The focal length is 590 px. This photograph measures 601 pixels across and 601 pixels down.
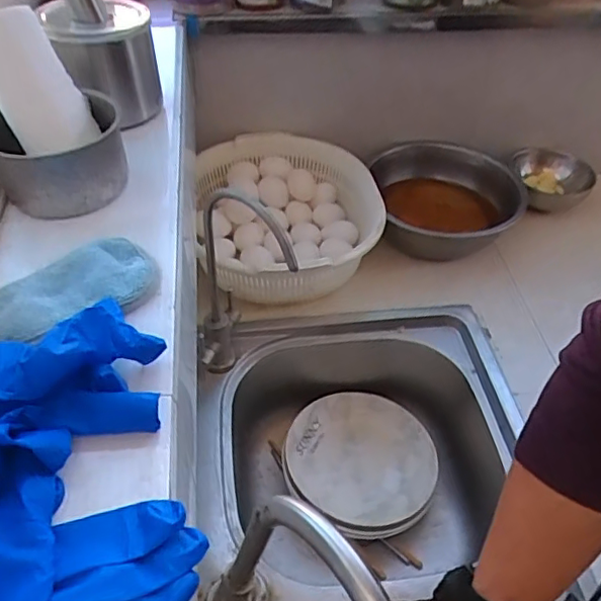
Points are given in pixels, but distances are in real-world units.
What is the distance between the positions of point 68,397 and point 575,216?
2.816ft

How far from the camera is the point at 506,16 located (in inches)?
33.06

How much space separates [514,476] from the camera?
1.375 ft

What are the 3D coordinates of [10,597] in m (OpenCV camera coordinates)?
(-0.127, 0.131, 0.258)

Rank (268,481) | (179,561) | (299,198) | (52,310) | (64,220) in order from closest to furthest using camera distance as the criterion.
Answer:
(179,561) → (52,310) → (64,220) → (268,481) → (299,198)

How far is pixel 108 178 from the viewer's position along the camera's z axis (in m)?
0.470

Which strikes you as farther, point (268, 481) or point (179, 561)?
point (268, 481)

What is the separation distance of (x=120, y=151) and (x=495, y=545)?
1.340ft

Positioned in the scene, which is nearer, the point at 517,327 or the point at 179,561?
the point at 179,561

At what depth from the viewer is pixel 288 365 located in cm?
77.9

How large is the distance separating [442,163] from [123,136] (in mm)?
545

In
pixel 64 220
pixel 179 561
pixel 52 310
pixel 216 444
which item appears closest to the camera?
pixel 179 561

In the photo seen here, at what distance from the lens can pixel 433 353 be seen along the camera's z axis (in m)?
0.774

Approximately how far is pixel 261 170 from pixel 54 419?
0.647m

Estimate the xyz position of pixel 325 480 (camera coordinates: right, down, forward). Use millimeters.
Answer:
(32, 233, 761)

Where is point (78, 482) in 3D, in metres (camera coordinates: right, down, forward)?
(-0.120, 0.098, 0.316)

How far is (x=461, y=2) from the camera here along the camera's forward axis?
0.810 m

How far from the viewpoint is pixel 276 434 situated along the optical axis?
32.44 inches

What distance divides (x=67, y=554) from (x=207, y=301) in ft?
1.613

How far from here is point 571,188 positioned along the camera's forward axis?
0.938 meters

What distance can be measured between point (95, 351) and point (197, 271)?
1.331 feet

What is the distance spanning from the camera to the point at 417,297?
0.875 m

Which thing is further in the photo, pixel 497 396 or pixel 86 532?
pixel 497 396
